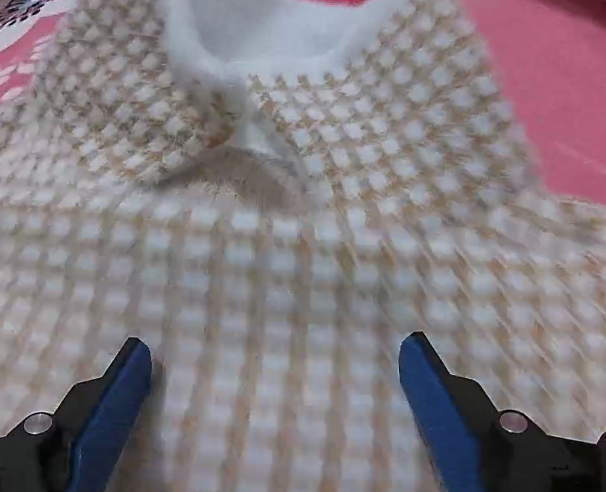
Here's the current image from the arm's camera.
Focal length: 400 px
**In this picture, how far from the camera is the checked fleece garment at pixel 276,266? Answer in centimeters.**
About 13.3 cm.

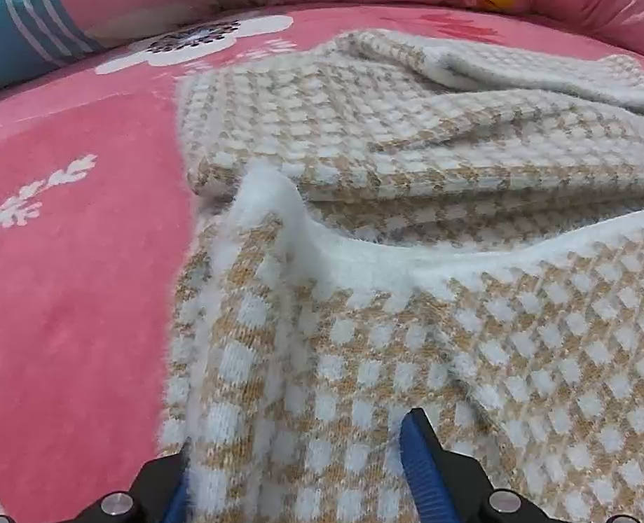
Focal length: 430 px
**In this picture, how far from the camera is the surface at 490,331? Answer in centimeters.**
About 12.2 cm.

